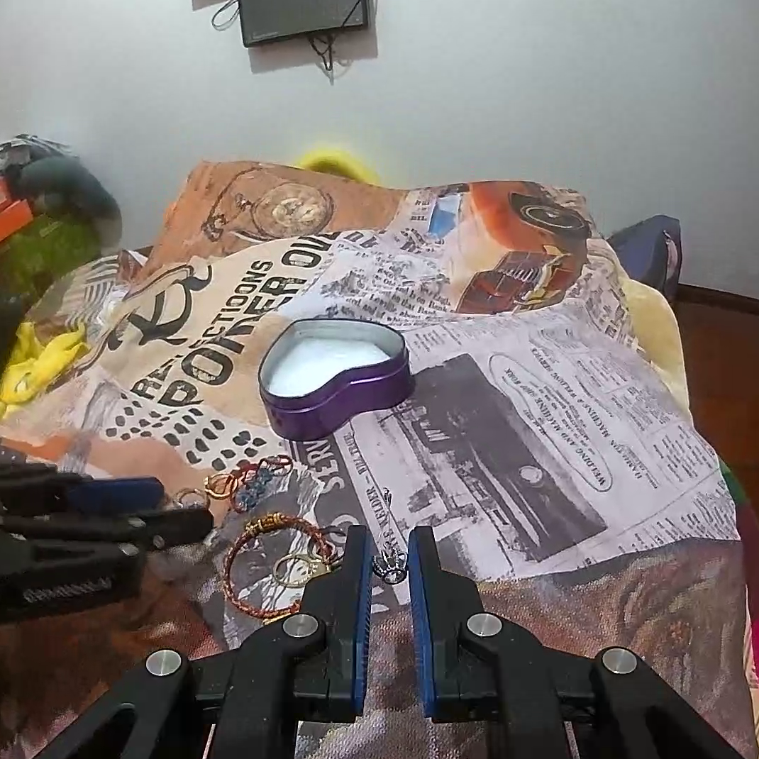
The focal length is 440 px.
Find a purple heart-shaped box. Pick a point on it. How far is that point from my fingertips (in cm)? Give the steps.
Where the fingertips would meet: at (384, 552), depth ≈ 12.9 cm
Purple heart-shaped box: at (354, 369), depth ≈ 26.7 cm
Ahead = object depth − fingertip depth = 26.7 − 12.9 = 13.8 cm
Right of the fingertips ≈ -1.7 cm
Down from the fingertips ≈ -7.5 cm
Total distance = √(ahead² + right² + down²) = √(13.8² + (-1.7)² + (-7.5)²) = 15.8 cm
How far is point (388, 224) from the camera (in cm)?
65.7
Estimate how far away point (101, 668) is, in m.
0.15
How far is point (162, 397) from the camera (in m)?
0.30
